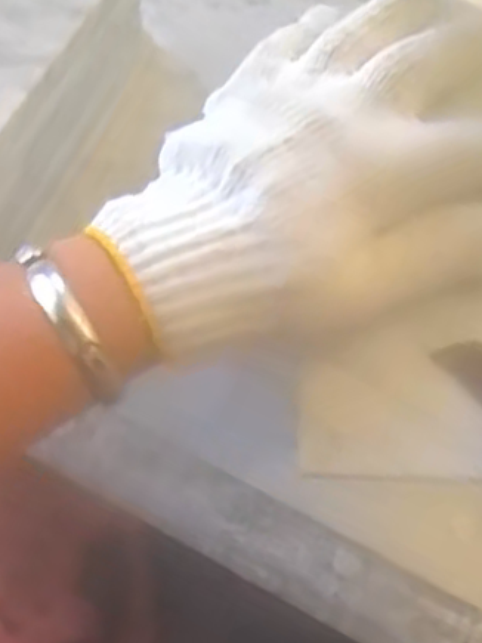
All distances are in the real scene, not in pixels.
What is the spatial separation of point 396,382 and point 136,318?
8.9cm

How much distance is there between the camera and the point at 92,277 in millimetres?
300

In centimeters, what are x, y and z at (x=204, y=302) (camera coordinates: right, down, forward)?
(-1.1, -0.6, 29.8)

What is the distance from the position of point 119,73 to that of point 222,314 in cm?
20.7

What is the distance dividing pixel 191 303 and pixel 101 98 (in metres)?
0.199

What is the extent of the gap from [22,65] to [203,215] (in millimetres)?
144

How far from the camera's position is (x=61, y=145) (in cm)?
45.1

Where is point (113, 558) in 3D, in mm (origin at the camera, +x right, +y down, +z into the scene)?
(-75, 140, 586)

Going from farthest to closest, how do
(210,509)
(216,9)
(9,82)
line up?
(216,9), (210,509), (9,82)

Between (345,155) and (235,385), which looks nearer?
(345,155)

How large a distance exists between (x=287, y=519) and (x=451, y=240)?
171 mm

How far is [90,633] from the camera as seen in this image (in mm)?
548

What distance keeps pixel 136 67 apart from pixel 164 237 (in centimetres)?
21.1

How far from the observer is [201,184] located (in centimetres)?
31.0

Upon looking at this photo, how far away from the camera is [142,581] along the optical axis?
1.907 feet

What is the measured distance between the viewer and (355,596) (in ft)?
1.413

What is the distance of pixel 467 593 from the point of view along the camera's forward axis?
418 millimetres

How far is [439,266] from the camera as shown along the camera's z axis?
318 mm

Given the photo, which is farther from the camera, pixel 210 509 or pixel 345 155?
pixel 210 509

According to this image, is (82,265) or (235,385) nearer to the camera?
(82,265)

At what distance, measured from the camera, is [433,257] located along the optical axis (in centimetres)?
31.7

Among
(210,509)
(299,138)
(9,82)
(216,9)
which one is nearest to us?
(299,138)

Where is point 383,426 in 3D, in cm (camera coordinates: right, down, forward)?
(4.8, 3.5, 32.1)
